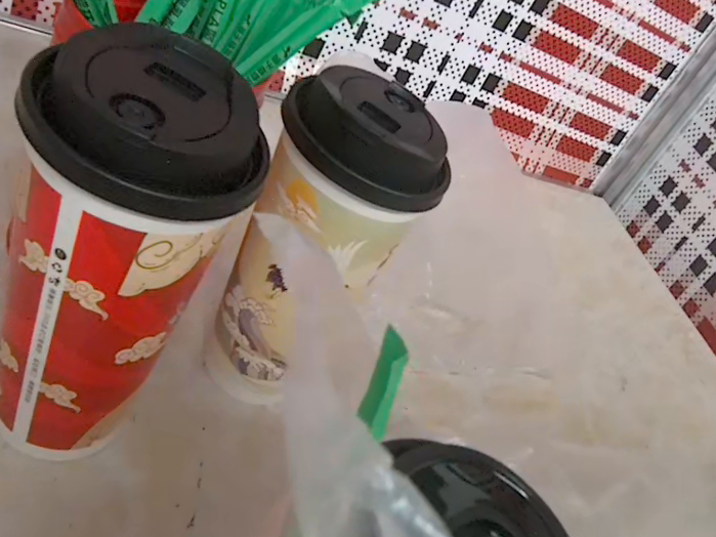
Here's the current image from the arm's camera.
**Question:** the red cup at column 139, row 111 how wide
[m]
**Answer:** 0.077 m

**Question:** For this image, determine the depth of the red cup at column 139, row 111. [m]
**Answer:** 0.236 m

**Question:** real length of the red cup at column 139, row 111? [m]
**Answer:** 0.174 m

